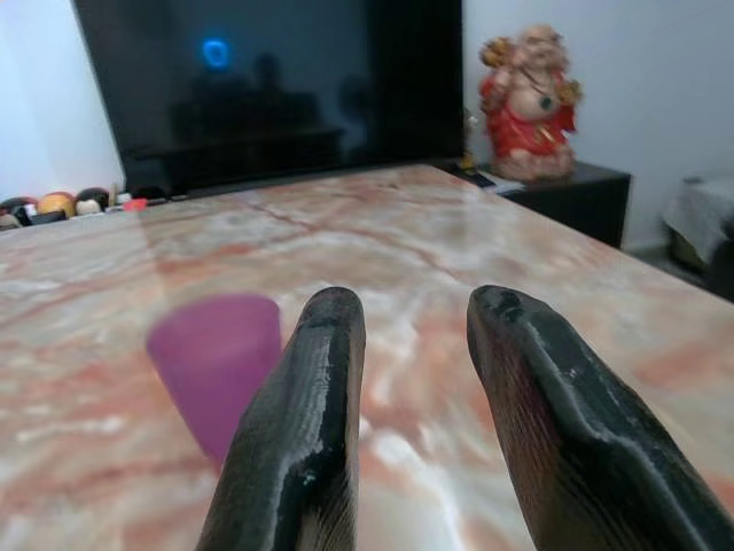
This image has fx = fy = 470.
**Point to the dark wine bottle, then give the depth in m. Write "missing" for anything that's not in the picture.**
missing

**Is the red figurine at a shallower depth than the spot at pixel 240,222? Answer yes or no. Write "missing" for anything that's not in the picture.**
no

